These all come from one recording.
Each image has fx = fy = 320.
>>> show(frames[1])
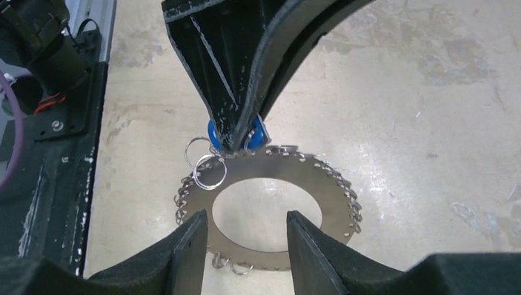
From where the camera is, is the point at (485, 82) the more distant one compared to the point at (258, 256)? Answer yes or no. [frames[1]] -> yes
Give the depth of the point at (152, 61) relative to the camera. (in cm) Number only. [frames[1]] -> 45.9
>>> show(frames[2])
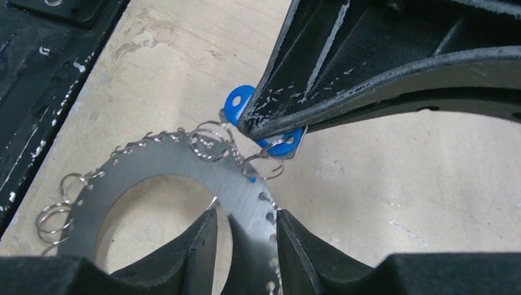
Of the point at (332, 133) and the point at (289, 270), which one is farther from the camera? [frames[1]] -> point at (332, 133)
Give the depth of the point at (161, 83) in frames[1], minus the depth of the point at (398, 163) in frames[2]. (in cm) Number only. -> 16.1
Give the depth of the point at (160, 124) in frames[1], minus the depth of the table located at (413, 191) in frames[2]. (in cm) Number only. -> 13.5
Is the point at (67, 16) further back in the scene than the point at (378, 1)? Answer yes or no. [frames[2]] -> yes
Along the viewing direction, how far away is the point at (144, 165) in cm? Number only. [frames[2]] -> 19.9
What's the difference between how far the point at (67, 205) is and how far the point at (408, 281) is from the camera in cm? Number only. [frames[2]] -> 17.4
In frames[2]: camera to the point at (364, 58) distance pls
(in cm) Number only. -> 12.5
